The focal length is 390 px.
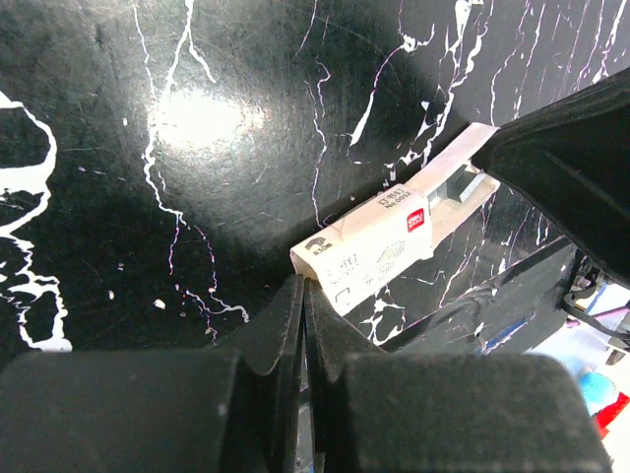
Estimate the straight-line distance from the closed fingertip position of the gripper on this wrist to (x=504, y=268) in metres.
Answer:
0.177

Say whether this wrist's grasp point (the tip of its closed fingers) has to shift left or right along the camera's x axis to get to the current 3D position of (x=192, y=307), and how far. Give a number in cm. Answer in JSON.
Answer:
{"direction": "left", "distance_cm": 3.7}

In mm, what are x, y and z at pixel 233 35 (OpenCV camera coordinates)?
(-19, -53, 99)

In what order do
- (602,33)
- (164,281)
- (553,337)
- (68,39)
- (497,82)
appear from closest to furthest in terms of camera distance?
(68,39)
(164,281)
(497,82)
(602,33)
(553,337)

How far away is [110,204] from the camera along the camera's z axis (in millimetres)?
100

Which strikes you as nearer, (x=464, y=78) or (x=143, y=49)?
(x=143, y=49)

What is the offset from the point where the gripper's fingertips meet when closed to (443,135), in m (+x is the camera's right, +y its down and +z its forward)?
(0.060, -0.062, 0.014)

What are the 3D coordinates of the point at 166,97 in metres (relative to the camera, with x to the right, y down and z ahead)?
(-0.036, -0.036, 0.097)

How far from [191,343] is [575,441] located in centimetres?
12.5

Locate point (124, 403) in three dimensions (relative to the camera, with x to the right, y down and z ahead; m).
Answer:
(-0.015, 0.013, 0.031)

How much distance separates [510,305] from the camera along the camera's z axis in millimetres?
305

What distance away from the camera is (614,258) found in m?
0.129

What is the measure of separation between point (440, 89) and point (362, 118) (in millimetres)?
40

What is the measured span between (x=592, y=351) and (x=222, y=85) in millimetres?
722

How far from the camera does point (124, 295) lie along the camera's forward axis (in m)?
0.113

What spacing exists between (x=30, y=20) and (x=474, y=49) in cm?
14.7

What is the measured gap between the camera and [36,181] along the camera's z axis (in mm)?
89

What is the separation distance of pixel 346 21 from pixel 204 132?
5.5cm

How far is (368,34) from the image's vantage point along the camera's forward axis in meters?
0.122

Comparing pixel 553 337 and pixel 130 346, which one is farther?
pixel 553 337

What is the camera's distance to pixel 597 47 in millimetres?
204

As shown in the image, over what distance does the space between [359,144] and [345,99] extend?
0.060 feet

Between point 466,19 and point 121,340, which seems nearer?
point 121,340

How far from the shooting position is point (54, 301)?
4.05 inches

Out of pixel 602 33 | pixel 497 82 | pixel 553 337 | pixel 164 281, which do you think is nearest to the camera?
pixel 164 281

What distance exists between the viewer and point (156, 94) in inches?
3.73

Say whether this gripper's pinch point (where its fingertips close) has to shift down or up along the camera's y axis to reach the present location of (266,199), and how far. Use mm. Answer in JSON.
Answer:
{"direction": "up", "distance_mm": 31}
